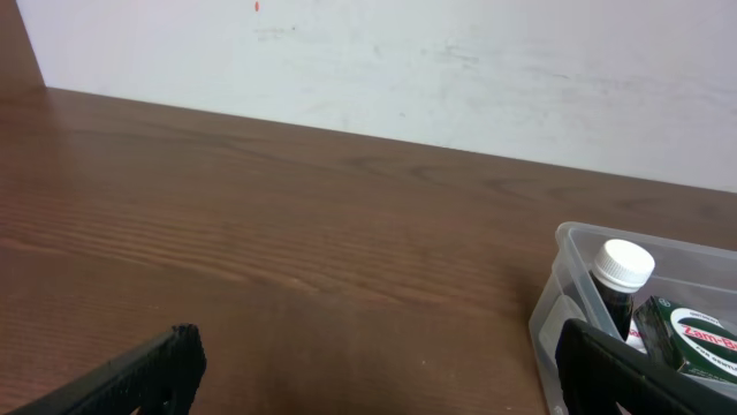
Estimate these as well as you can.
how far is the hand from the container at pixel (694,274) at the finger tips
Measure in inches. About 12.7 in straight-line.
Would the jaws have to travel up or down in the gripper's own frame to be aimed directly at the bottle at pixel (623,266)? It's down.
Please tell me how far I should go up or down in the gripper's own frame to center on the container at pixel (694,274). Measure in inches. It's 4.0 in down in the gripper's frame.
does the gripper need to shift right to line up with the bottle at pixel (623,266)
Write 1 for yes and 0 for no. 1
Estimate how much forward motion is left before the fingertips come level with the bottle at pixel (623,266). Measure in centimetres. 11.8 cm ahead.
